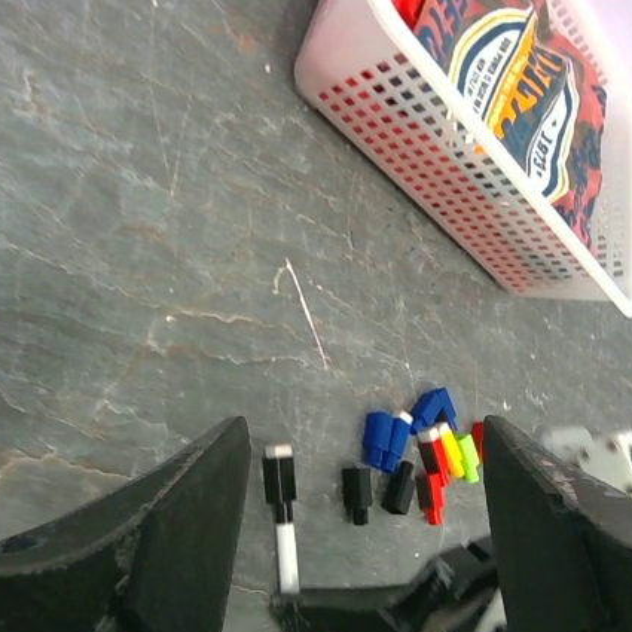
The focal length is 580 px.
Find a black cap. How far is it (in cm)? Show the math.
Pixel: (399, 494)
Opposite edges: (393, 514), (408, 461)
Apparent size = sqrt((408 - 393)^2 + (514 - 461)^2) = 55 px
True size: about 3.5 cm
Distance = focal length * true size / apparent size = 580 * 3.5 / 55 = 36.9 cm
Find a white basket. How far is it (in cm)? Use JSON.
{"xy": [366, 73], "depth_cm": 32.0}
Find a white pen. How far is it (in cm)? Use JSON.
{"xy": [277, 464], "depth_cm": 28.9}
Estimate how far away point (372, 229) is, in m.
0.401
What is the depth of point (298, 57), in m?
0.352
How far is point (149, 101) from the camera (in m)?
0.290
